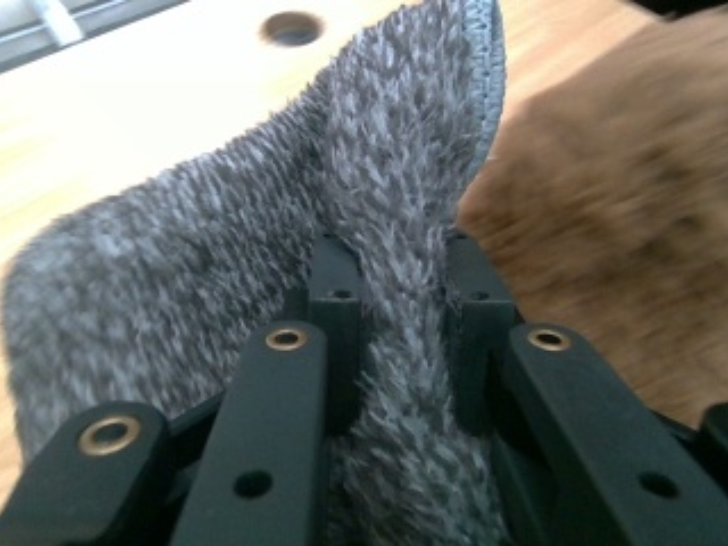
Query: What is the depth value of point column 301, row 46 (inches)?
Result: 15.0
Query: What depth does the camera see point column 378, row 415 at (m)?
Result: 0.081
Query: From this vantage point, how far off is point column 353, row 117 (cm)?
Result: 9.7
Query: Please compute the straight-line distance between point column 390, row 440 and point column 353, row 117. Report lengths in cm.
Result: 6.1
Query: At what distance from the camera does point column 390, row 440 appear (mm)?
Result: 79
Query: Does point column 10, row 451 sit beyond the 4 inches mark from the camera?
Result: Yes
